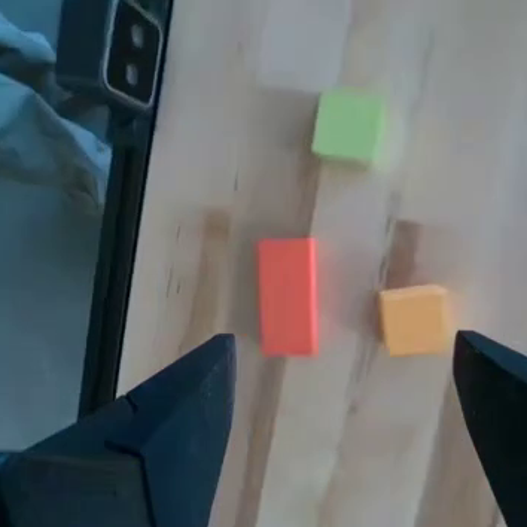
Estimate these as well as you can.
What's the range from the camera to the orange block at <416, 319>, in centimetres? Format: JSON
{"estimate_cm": 23.1}
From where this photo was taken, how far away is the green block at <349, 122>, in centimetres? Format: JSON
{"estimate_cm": 22.4}
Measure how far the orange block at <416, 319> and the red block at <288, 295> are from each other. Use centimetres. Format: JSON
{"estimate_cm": 6.5}
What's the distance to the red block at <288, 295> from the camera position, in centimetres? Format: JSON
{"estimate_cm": 24.9}
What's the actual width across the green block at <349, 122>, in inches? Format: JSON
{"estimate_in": 1.3}
